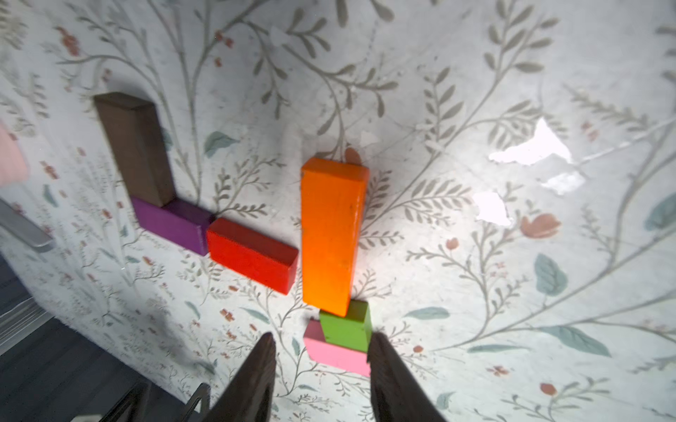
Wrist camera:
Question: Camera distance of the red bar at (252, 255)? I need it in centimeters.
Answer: 15.1 centimeters

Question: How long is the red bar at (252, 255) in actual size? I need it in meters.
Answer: 0.064 meters

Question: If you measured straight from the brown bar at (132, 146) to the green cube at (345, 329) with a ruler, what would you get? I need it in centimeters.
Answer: 16.7 centimeters

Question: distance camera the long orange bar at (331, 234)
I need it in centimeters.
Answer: 11.8 centimeters

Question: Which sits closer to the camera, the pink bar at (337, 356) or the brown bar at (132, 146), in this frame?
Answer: the brown bar

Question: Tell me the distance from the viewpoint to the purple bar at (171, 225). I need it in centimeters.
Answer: 16.7 centimeters

